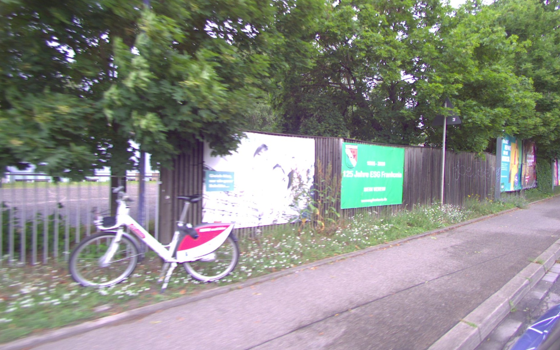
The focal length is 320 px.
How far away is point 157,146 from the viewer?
12.0 ft

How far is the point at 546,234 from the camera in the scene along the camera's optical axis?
693 centimetres

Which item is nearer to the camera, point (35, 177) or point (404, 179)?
point (35, 177)

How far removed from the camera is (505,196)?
12673 millimetres

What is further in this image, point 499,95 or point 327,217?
point 499,95

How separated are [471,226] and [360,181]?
2936 millimetres

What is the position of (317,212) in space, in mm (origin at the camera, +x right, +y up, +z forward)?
(738, -700, 6271)

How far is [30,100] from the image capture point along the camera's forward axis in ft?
11.6

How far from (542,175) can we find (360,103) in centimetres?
1390

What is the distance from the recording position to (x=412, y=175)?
9027mm

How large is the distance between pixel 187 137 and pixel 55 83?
2.86m

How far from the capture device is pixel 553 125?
13.2m

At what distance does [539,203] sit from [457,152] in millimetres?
6269

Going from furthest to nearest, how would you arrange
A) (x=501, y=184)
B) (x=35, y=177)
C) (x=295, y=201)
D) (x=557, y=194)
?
(x=557, y=194) → (x=501, y=184) → (x=295, y=201) → (x=35, y=177)

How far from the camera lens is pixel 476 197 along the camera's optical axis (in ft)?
37.4

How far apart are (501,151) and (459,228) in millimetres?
7512

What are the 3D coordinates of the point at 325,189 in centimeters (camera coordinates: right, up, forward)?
(95, -30, 663)

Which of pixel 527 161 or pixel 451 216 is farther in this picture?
pixel 527 161

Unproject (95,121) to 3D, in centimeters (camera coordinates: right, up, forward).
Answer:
(-231, 64, 400)

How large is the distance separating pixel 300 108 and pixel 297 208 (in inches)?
236

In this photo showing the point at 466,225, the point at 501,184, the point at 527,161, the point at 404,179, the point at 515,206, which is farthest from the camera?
the point at 527,161

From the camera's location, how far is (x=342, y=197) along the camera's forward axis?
7.11m

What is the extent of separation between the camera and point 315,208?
638 centimetres
